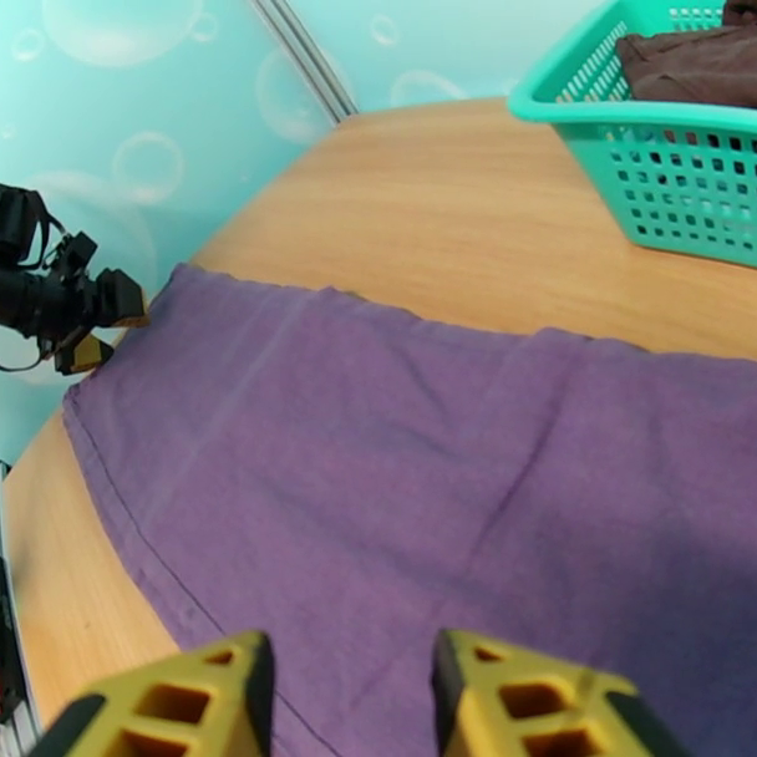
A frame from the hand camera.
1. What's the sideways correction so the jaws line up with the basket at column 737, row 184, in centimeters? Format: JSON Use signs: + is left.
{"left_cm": -16.4}
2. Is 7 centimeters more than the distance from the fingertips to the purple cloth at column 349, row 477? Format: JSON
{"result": false}
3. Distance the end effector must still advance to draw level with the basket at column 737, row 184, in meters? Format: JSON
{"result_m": 0.128}
